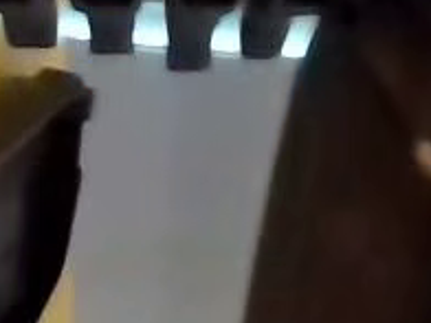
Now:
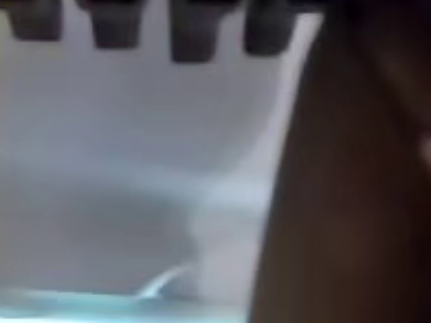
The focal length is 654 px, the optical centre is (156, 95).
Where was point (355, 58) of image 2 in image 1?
on the gripper
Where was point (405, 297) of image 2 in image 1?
on the gripper
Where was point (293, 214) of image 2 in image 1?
on the gripper
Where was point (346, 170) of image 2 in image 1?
on the gripper
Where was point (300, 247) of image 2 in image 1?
on the gripper
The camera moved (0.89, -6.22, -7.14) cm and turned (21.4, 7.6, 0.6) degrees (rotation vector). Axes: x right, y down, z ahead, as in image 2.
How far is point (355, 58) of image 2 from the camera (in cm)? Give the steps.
Match in image 1: it moves with the camera, so can't triangulate
Depth ≈ 6.1 cm
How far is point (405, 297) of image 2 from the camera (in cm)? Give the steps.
Match in image 1: it moves with the camera, so can't triangulate
Depth ≈ 5.4 cm
